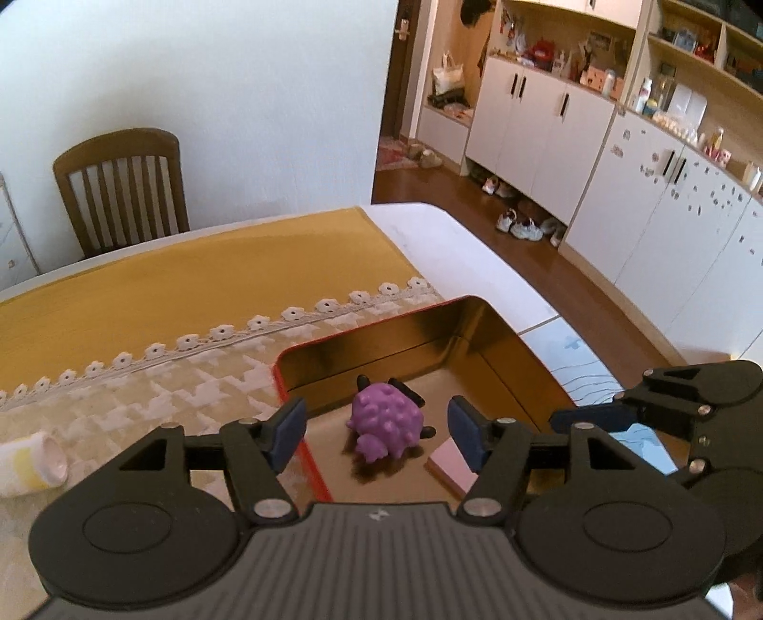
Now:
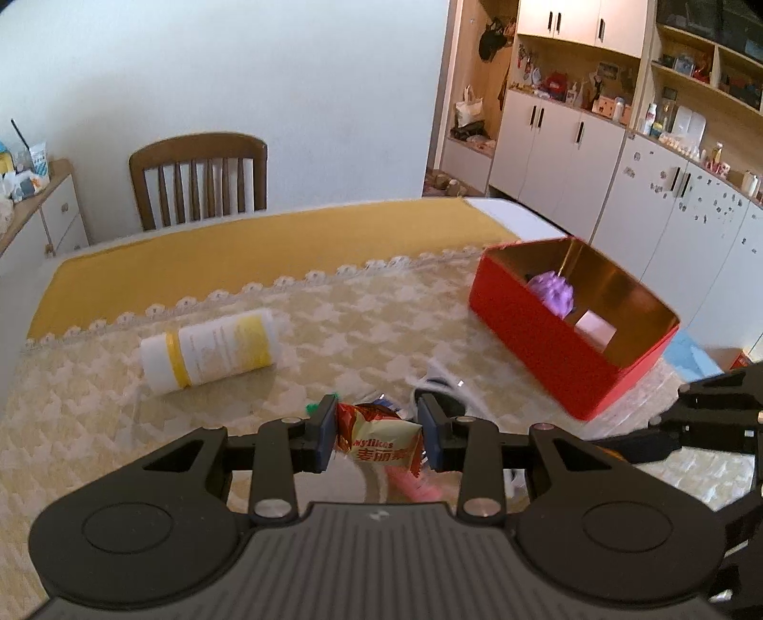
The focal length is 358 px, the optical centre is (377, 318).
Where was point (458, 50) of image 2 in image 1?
[438, 14]
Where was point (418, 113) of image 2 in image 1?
[366, 85]
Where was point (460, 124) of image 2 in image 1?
[438, 92]
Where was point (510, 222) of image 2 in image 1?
[414, 246]
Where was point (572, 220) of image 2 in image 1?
[551, 199]
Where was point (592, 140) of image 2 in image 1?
[578, 114]
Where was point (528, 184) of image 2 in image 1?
[506, 158]
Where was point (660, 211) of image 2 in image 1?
[649, 196]
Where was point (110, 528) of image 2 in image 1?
on the gripper
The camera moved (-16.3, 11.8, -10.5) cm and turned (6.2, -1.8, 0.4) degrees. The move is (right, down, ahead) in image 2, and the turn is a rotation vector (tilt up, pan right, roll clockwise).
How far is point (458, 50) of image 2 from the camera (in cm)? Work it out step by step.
Same point in image 1: (438, 14)
Lens distortion: too large to triangulate
Depth: about 233.2 cm
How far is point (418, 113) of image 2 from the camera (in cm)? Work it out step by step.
Same point in image 1: (366, 85)
Lens distortion: too large to triangulate
Depth: about 117.9 cm
